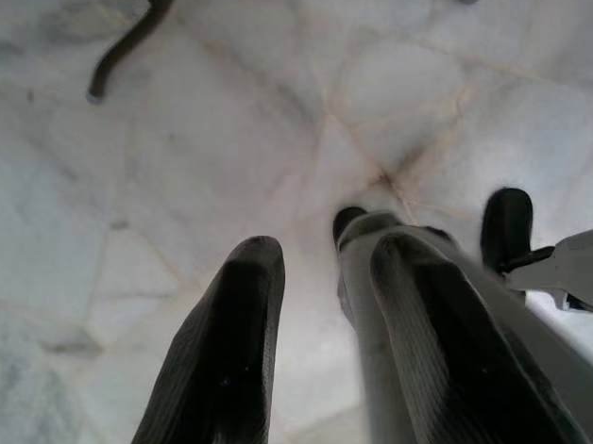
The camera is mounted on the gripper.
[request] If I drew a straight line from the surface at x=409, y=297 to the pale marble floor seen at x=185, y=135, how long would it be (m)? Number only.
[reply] 0.620
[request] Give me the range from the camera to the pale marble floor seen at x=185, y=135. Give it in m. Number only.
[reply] 0.638
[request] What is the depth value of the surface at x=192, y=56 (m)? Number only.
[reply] 0.630
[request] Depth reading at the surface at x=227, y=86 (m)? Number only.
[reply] 0.629
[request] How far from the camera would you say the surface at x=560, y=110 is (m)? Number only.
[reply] 0.586
